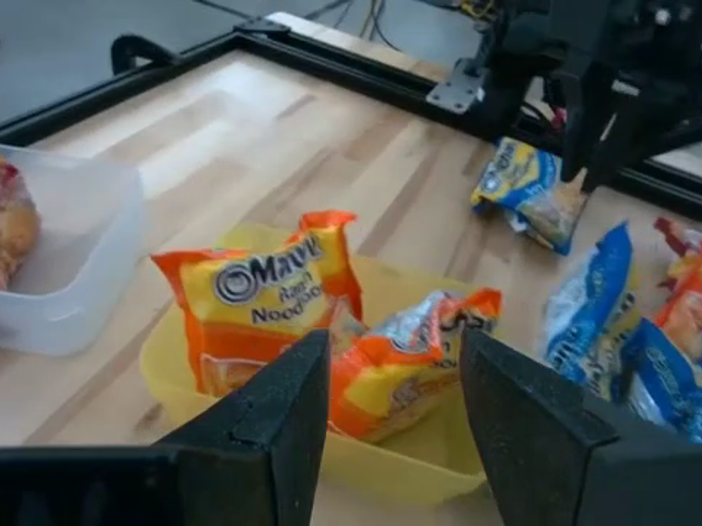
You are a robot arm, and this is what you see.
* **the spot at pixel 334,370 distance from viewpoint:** 22.1 cm
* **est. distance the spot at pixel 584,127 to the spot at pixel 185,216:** 32.0 cm
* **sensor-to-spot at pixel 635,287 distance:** 22.0 cm
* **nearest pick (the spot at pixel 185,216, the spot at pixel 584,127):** The spot at pixel 584,127
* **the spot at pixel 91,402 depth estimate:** 27.7 cm
